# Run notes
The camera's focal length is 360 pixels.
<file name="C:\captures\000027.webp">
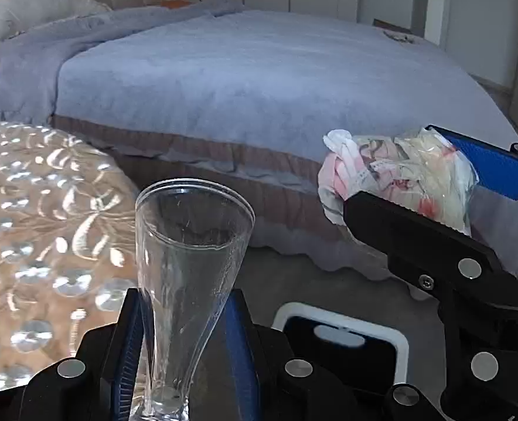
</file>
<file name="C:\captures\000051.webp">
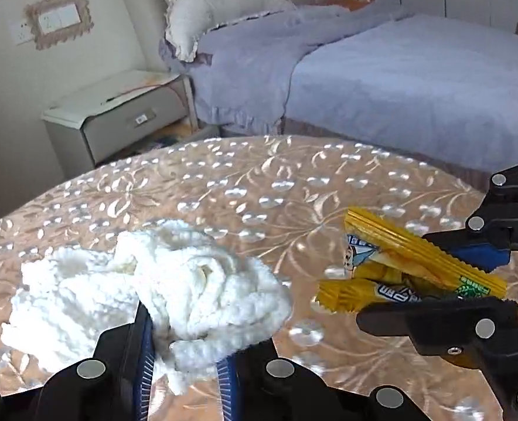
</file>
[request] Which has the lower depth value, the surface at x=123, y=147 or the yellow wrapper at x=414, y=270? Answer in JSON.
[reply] {"value": "yellow wrapper at x=414, y=270"}
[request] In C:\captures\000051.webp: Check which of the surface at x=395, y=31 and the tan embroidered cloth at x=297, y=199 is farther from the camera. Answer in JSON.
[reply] {"value": "surface at x=395, y=31"}
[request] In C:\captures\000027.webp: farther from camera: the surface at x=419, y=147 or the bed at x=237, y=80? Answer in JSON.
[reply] {"value": "bed at x=237, y=80"}
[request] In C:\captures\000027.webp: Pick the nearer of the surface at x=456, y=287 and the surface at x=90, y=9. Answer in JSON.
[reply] {"value": "surface at x=456, y=287"}
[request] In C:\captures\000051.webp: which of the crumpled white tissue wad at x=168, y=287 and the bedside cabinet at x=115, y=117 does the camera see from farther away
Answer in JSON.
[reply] {"value": "bedside cabinet"}
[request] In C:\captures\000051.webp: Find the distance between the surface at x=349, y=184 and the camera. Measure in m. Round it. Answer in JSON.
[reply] {"value_m": 0.42}
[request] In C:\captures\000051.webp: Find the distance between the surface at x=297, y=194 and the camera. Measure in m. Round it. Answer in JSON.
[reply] {"value_m": 0.41}
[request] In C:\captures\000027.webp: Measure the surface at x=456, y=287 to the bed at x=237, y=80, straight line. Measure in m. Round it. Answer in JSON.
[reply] {"value_m": 0.79}
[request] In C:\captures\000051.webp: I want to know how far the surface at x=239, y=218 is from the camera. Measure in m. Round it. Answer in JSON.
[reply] {"value_m": 0.39}
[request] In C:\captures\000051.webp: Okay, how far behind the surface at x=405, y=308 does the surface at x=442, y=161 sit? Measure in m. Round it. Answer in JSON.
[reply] {"value_m": 0.76}
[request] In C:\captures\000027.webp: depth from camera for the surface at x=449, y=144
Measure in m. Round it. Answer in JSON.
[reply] {"value_m": 0.13}
